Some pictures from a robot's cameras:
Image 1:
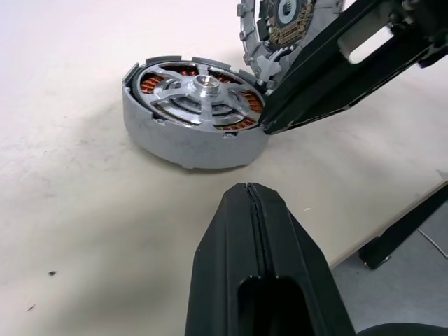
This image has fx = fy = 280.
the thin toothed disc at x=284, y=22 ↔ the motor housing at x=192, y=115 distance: 72 mm
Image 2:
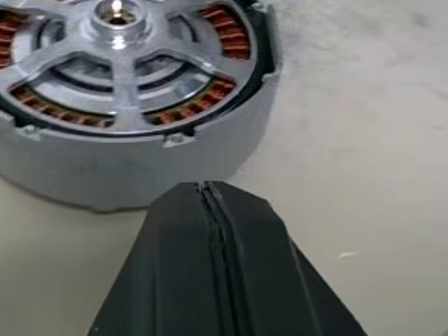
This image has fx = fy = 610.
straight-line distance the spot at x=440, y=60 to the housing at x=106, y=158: 129 mm
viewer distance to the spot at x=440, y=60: 213 mm
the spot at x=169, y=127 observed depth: 145 mm
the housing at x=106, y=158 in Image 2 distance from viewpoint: 140 mm
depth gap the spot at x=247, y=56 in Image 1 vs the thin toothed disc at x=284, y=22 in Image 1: 34 mm
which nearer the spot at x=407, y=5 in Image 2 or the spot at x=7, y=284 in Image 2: the spot at x=7, y=284 in Image 2
